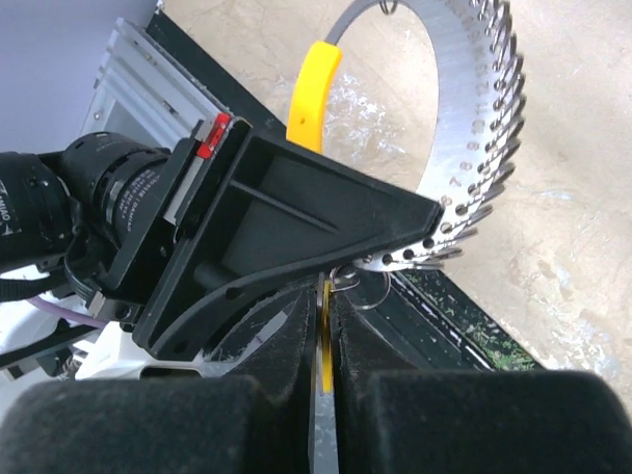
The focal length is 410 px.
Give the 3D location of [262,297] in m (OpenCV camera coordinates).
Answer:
(-0.023, 0.026, 0.174)

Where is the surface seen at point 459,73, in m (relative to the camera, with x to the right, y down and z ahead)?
(0.053, -0.060, 0.149)

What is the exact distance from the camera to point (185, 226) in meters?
0.161

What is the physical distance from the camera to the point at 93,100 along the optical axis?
1.878ft

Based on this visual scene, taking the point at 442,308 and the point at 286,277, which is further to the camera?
the point at 442,308

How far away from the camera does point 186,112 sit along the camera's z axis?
0.506m

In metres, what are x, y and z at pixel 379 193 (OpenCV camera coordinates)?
(0.023, -0.016, 0.149)

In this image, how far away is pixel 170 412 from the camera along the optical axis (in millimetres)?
32

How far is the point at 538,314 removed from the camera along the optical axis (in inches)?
14.23

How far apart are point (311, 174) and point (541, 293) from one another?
0.956 ft

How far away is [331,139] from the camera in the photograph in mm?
426

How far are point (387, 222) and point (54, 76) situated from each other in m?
0.540

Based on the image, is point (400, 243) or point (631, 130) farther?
point (631, 130)

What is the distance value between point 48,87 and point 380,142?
0.423 meters

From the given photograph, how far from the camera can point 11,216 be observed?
18.1 cm

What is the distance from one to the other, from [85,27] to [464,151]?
530mm

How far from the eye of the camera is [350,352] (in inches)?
3.20

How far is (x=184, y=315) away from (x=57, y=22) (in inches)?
18.80

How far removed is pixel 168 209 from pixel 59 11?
1.454 feet

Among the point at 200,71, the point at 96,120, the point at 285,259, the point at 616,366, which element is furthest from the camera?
the point at 96,120

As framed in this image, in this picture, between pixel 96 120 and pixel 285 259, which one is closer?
pixel 285 259

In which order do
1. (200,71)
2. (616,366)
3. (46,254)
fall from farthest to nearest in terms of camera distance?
(200,71)
(616,366)
(46,254)

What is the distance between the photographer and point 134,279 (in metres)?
0.166
